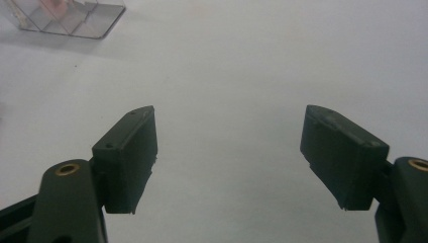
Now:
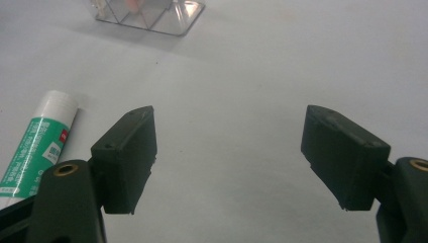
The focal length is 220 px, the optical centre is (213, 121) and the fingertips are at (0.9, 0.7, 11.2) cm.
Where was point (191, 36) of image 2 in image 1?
[110, 38]
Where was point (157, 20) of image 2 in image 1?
[79, 25]
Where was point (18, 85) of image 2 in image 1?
out of view
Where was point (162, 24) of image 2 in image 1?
[82, 29]
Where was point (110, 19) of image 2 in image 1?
[33, 28]
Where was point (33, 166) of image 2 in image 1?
out of view
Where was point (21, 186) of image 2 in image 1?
out of view
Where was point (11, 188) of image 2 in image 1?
out of view
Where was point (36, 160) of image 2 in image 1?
out of view
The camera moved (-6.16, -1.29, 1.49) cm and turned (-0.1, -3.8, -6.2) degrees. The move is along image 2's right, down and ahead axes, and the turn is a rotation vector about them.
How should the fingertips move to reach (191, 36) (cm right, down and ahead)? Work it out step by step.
Match in image 1: (110, 38)
Lens distortion: small
Corrected for the turn = (110, 38) rotated by (0.1, 3.8, 6.2) degrees = (136, 30)
Disparity in x = 136 - 191 = -55 px
Pixels from centre = 136 - 213 = -77 px
Depth = (focal length * move right - pixels from centre * move ahead) / disparity = (220 * (-6.16) - (-77) * 1.49) / (-55) = (-1355.2 - (-114.73)) / (-55) = -1240.47 / (-55) = 22.6 cm
Right of the camera = (x - centre x) * depth / focal length = (191 - 213) * 22.6 / 220 = -2.3 cm
Down from the camera = (y - centre y) * depth / focal length = (36 - 121) * 22.6 / 220 = -8.7 cm
Offset = (right, down, depth) - fingertips = (-2.3, -8.7, 22.6) - (0.9, 0.7, 11.2) = (-3.2, -9.4, 11.4) cm
Between the fingers? no
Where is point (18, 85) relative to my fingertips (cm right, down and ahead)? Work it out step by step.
Match in image 1: out of view, so can't triangulate
Depth by eye ~ 22.0 cm
Right of the camera ~ -19.7 cm
Down from the camera ~ -3.6 cm
Offset = (right, down, depth) - fingertips = (-19.7, -3.6, 22.0) - (0.9, 0.7, 11.2) = (-20.6, -4.3, 10.8) cm
Between the fingers? no
